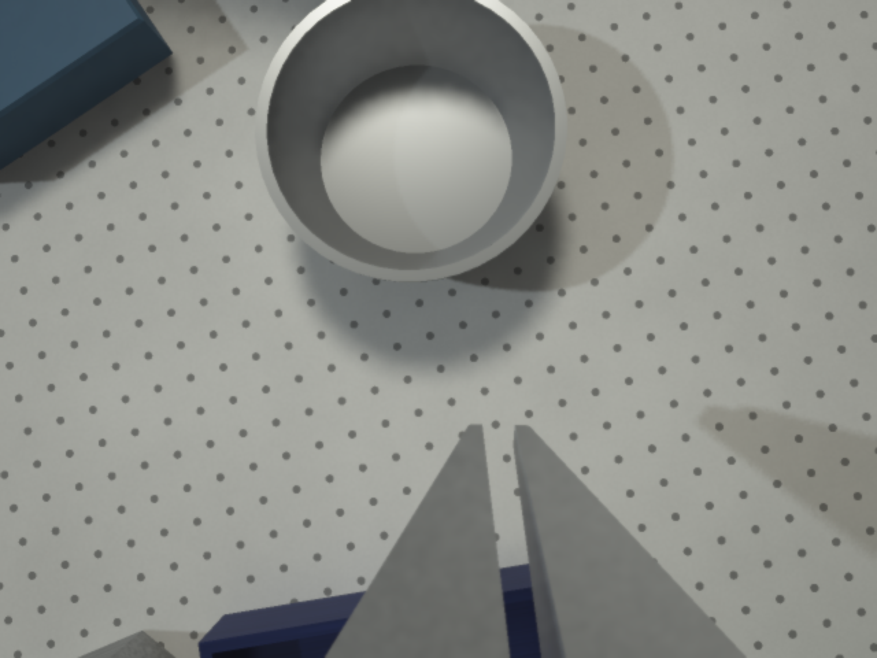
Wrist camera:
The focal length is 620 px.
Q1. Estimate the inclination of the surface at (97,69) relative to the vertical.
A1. approx. 0°

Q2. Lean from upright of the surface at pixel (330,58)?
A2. approx. 21°

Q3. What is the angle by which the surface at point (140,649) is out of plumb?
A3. approx. 0°

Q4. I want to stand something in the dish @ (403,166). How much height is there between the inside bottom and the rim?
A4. approx. 0.8 inches

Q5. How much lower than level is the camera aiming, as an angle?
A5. approx. 86°

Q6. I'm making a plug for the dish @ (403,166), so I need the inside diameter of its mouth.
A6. approx. 2.4 inches

